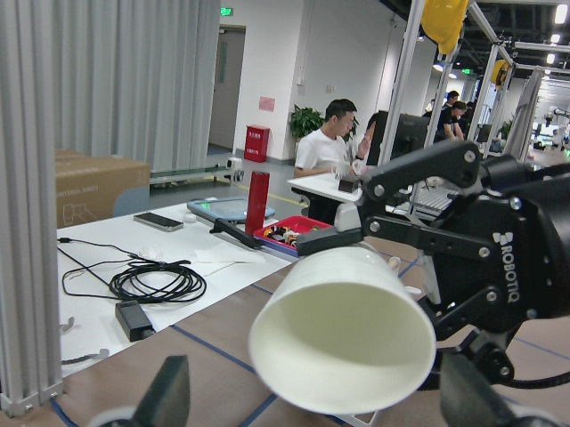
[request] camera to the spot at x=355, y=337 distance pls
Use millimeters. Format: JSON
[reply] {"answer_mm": 193}
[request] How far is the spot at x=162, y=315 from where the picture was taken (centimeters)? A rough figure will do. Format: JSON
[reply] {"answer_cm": 90}
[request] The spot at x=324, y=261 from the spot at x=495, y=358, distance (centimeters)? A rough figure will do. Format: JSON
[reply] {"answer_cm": 12}
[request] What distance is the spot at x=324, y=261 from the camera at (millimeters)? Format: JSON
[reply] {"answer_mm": 205}
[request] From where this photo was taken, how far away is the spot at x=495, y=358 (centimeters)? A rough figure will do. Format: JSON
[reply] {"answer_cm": 23}
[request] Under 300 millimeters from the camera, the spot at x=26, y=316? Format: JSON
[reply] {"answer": false}
